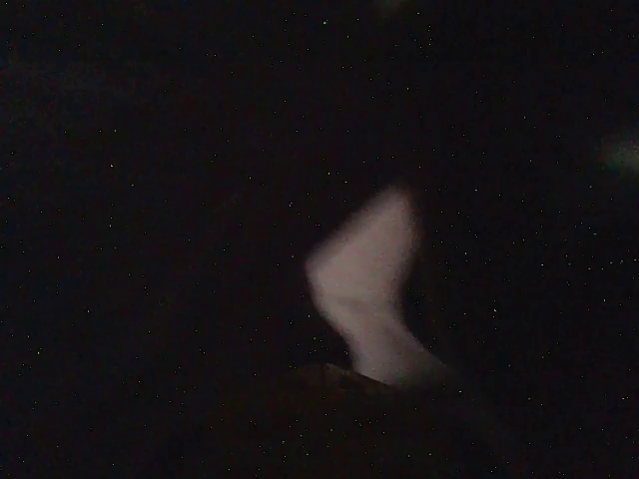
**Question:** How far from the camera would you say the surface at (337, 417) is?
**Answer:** 2.7 inches

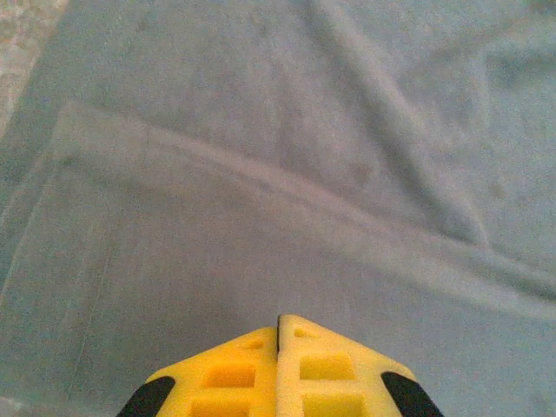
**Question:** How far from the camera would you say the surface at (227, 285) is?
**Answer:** 4.8 inches

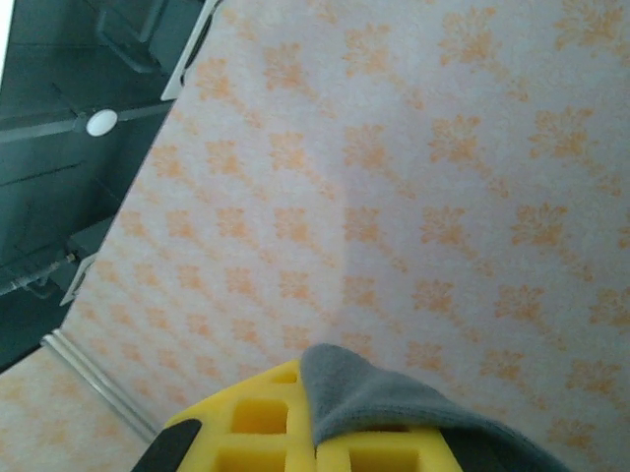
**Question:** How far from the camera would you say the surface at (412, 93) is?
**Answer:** 15.1 inches

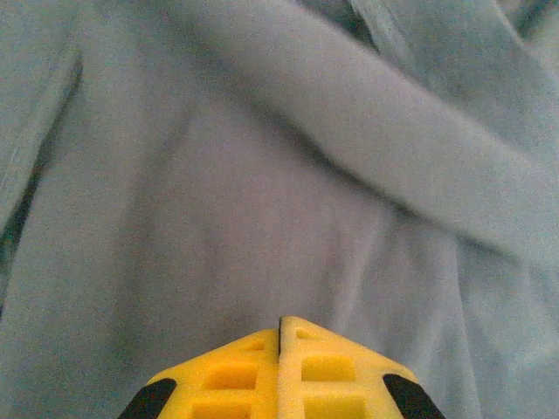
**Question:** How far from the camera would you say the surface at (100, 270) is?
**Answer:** 4.2 inches

